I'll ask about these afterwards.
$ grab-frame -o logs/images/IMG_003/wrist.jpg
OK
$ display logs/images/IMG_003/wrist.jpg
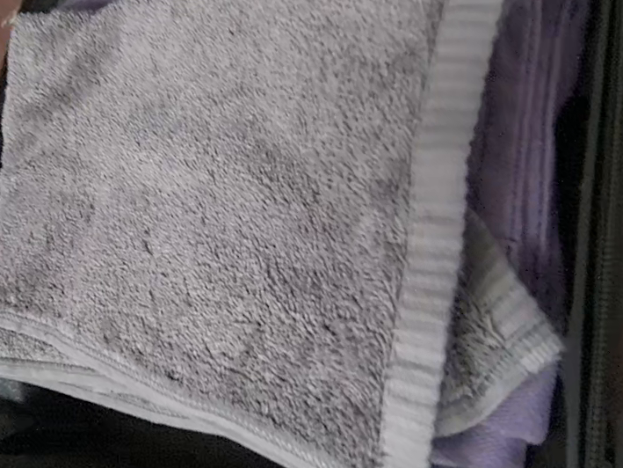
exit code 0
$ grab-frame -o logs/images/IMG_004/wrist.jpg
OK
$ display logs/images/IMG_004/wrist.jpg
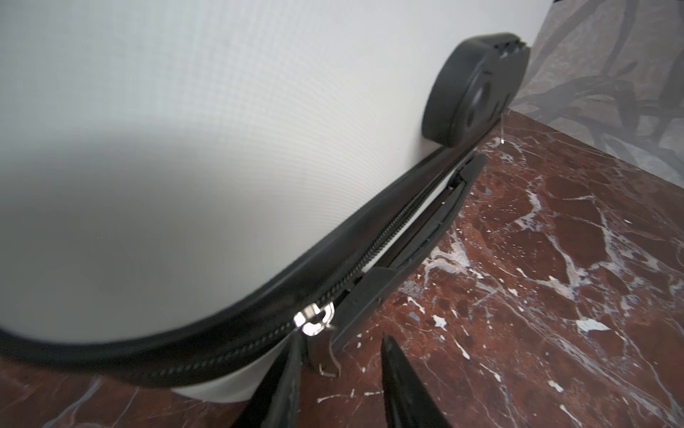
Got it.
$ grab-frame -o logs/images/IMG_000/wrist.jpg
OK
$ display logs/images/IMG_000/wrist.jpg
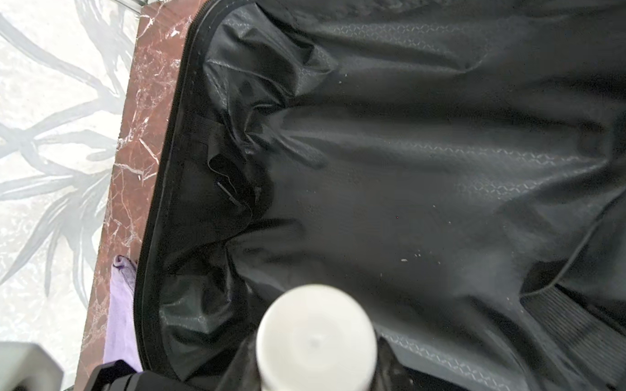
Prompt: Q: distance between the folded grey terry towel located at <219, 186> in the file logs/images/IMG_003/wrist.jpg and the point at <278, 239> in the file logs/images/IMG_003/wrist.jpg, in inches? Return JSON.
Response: {"value_in": 1.6}

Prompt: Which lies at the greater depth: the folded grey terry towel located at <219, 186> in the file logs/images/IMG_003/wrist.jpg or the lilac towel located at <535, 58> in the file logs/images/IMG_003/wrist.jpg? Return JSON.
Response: {"value": "folded grey terry towel"}

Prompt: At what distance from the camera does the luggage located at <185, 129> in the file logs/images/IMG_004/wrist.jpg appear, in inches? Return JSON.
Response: {"value_in": 1.6}

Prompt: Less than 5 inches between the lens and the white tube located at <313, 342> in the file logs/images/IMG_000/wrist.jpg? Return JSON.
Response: {"value": true}

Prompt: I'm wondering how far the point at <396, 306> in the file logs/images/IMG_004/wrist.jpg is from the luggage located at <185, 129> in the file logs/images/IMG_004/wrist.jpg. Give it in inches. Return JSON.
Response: {"value_in": 7.4}

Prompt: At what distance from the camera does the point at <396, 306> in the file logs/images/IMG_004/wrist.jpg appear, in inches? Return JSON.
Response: {"value_in": 7.7}

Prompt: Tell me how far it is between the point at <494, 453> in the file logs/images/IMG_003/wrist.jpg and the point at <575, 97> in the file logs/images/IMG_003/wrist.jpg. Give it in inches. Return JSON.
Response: {"value_in": 4.8}

